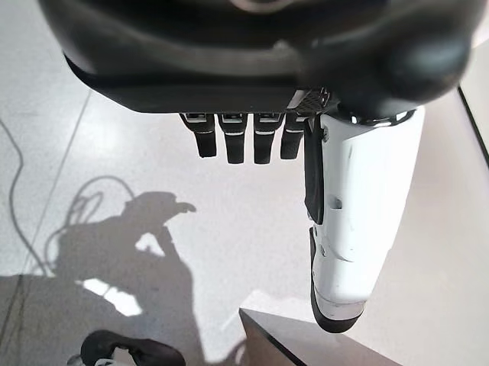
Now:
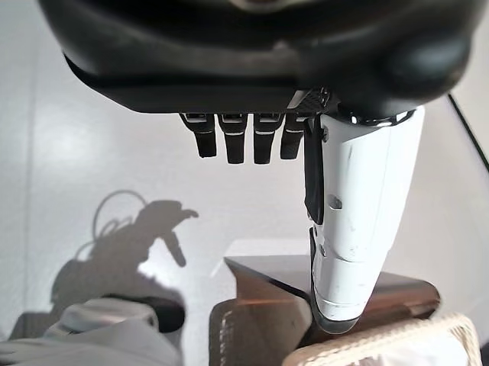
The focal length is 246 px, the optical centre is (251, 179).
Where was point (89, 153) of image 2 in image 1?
[129, 157]
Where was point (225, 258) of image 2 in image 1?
[240, 310]
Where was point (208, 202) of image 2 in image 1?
[237, 239]
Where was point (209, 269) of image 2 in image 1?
[221, 320]
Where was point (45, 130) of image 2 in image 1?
[93, 123]
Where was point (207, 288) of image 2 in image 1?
[213, 343]
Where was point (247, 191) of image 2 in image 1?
[279, 236]
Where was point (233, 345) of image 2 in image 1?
out of view
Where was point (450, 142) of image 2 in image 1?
out of view
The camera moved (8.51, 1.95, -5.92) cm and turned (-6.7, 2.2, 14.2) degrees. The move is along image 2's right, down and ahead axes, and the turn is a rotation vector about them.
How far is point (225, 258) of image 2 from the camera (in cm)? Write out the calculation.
Match in image 1: (240, 310)
Lens distortion: small
With the camera's turn undone = (240, 310) rotated by (6.7, -2.2, -14.2) degrees = (259, 275)
Disparity in x = 259 − 225 = 34 px
Pixels from centre = 259 − 251 = 8 px
Depth = (focal length × move right − pixels from centre × move ahead) ÷ disparity = (246 × 8.51 − 8 × (-5.92)) ÷ 34 = (2093.46 − (-47.36)) ÷ 34 = 2140.82 ÷ 34 = 63.0 cm
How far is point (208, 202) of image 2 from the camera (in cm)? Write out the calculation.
Match in image 1: (237, 239)
Lens distortion: small
With the camera's turn undone = (237, 239) rotated by (6.7, -2.2, -14.2) degrees = (239, 212)
Disparity in x = 239 − 208 = 31 px
Pixels from centre = 239 − 251 = -12 px
Depth = (focal length × move right − pixels from centre × move ahead) ÷ disparity = (246 × 8.51 − (-12) × (-5.92)) ÷ 31 = (2093.46 − 71.04) ÷ 31 = 2022.42 ÷ 31 = 65.2 cm
